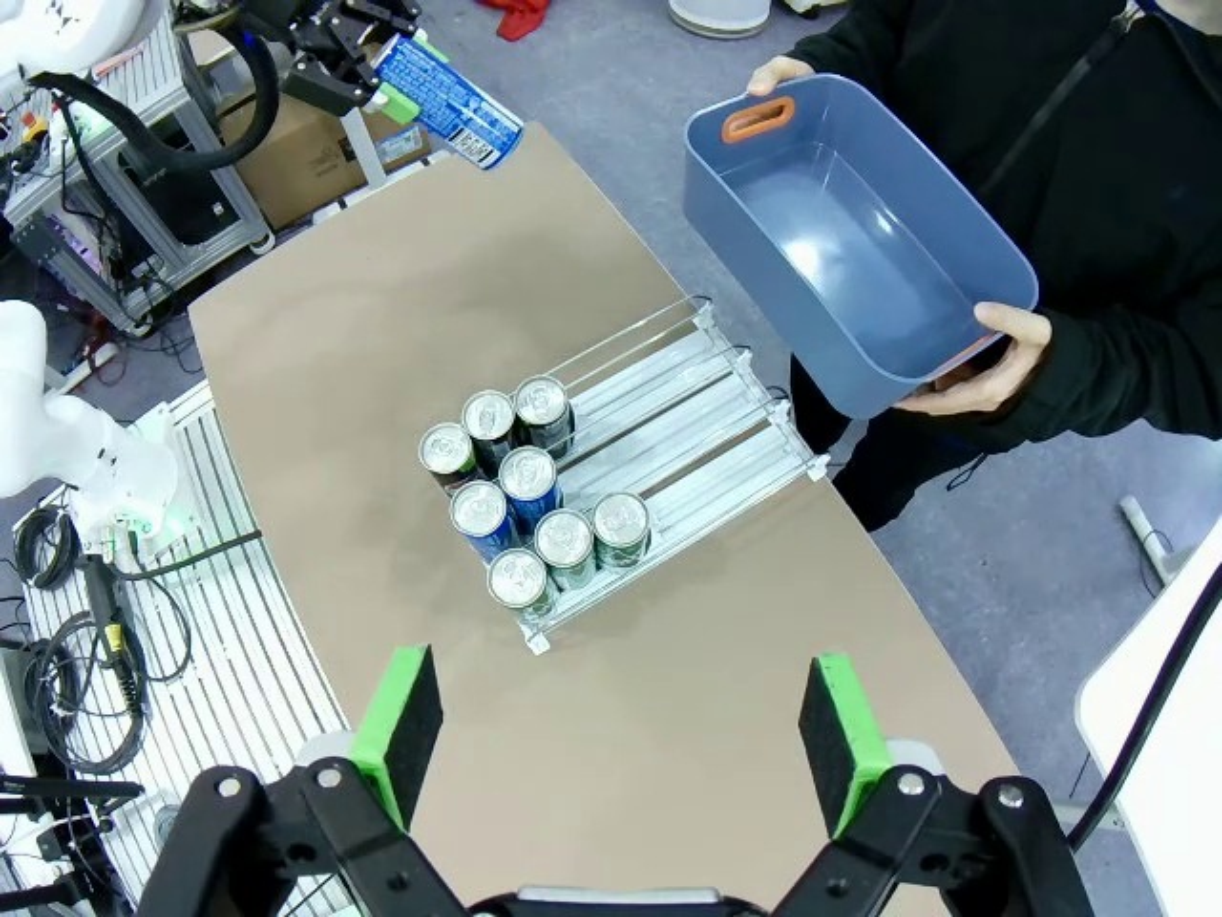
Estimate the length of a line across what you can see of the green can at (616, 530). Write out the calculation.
True size ≈ 4.8 cm
Edge pixels: (594, 530), (650, 530)
Apparent size = 650 − 594 = 56 px
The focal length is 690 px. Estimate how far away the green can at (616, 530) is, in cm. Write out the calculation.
Depth = focal length × true size ÷ apparent size = 690 × 4.8 ÷ 56 = 59.1 cm
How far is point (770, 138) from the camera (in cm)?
58.0
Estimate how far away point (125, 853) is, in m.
0.715
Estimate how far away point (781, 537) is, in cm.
73.2
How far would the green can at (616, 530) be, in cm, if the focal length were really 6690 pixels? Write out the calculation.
Depth = focal length × true size ÷ apparent size = 6690 × 4.8 ÷ 56 = 573.4 cm
